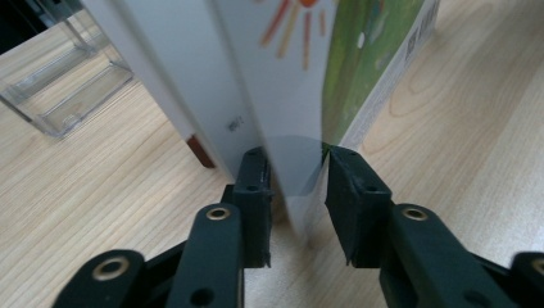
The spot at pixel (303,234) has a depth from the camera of 0.120 metres.
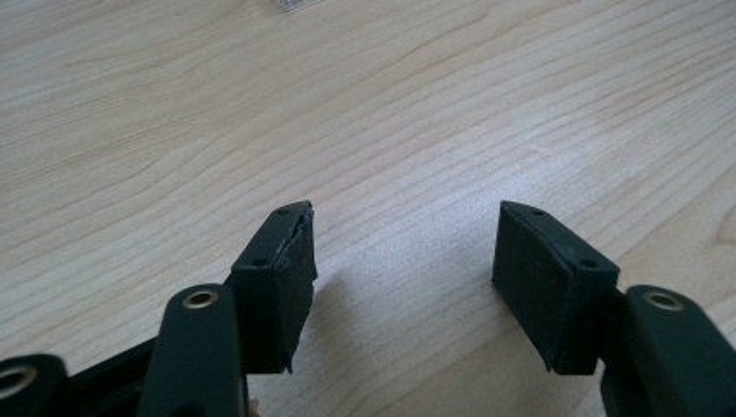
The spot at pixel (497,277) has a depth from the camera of 0.107 metres.
